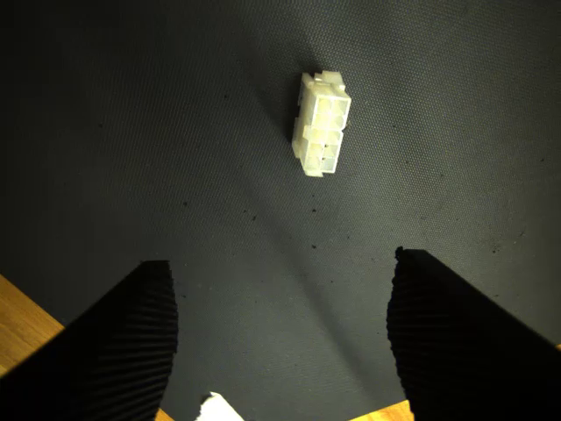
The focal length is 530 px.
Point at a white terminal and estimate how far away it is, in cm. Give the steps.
Pixel: (322, 123)
Edge pixels: (313, 176), (329, 71)
Size in the image = sqrt((329 - 313)**2 + (176 - 71)**2) = 106 px
Actual size ~ 3.4 cm
Depth = focal length * actual size / size in the image = 530 * 3.4 / 106 = 17.0 cm
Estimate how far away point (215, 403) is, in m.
0.247
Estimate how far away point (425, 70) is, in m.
0.175
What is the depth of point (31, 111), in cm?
16.9
